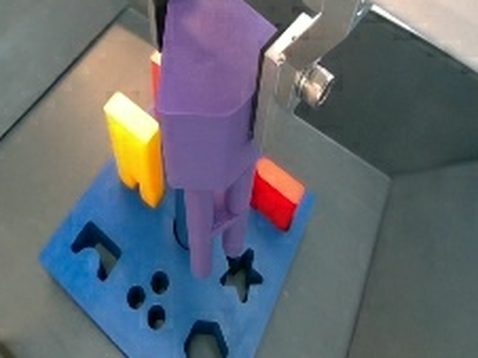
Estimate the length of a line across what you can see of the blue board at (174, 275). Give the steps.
Real span ≈ 23.8 cm
Endpoints: (58, 229), (268, 312)
Span in pixels = √((268 − 58)² + (312 − 229)²) = 226 px
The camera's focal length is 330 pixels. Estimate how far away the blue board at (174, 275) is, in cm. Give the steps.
Depth = focal length × real span ÷ span in pixels = 330 × 23.8 ÷ 226 = 34.8 cm
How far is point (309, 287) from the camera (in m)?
0.404
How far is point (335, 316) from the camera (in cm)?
39.0
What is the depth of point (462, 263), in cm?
34.2
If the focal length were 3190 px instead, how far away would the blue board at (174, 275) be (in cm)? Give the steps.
Depth = focal length × real span ÷ span in pixels = 3190 × 23.8 ÷ 226 = 335.9 cm
